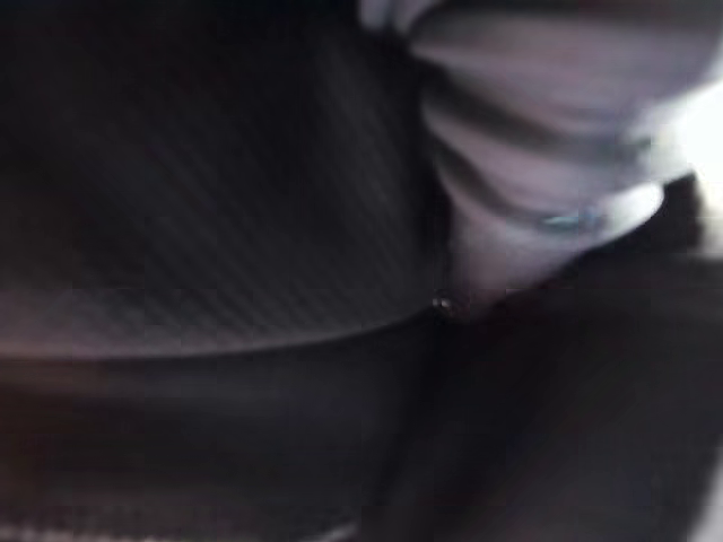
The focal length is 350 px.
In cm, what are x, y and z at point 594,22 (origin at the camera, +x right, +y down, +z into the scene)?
(5.3, -6.3, 8.3)

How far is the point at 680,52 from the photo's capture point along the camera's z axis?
83mm

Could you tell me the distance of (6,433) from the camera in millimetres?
120

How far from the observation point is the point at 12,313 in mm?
114

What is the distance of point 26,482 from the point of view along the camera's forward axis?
123mm

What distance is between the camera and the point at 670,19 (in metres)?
0.079

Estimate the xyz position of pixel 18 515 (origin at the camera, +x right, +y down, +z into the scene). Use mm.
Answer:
(-125, 80, 123)

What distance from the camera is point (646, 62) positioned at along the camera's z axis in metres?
0.086

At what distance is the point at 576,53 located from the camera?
8.9cm

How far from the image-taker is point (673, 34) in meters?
0.081

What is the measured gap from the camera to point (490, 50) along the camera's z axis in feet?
0.317
